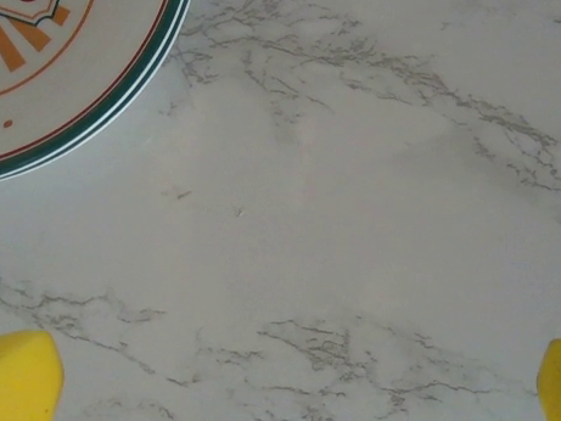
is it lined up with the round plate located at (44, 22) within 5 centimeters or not Nope
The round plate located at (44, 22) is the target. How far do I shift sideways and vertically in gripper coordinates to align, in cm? It's 10.4 centimeters to the left and 4.6 centimeters up.
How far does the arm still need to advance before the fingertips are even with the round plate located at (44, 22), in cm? Roughly 13.3 centimeters ahead of the tips.
